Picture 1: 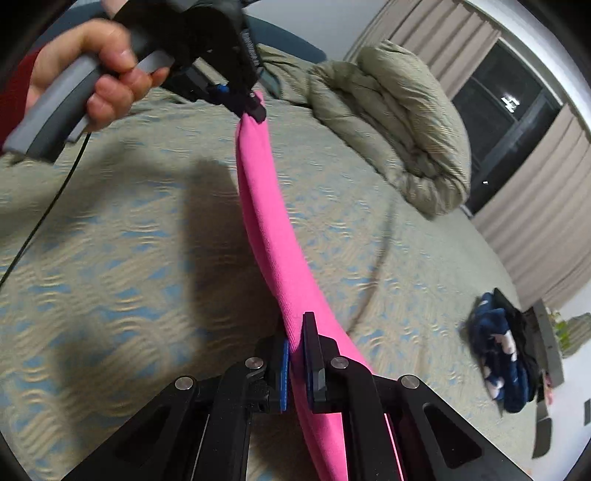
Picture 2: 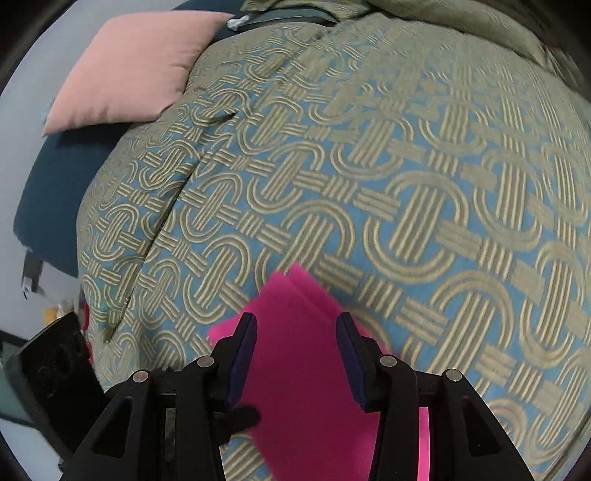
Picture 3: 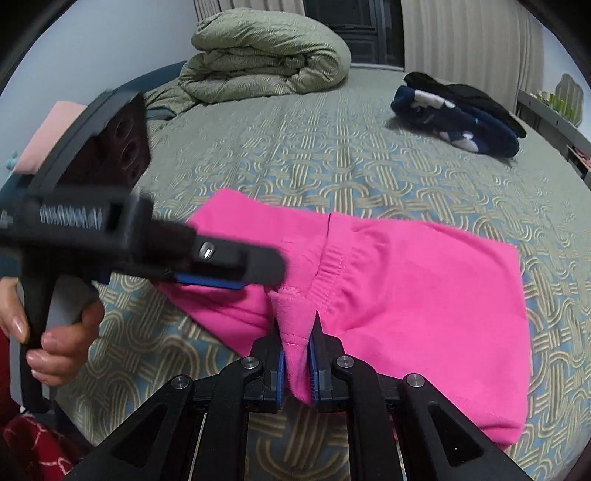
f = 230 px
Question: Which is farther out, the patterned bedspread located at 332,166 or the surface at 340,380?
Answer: The patterned bedspread located at 332,166.

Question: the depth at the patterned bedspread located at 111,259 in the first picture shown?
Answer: 7.0in.

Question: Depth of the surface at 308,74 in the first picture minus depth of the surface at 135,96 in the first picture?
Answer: 21.6in.

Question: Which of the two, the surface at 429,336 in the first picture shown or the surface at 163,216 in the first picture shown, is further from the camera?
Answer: The surface at 429,336 in the first picture shown.

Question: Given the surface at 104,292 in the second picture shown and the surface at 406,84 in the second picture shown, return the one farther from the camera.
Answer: The surface at 104,292 in the second picture shown.

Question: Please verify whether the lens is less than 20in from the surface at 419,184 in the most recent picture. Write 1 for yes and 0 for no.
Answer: 1

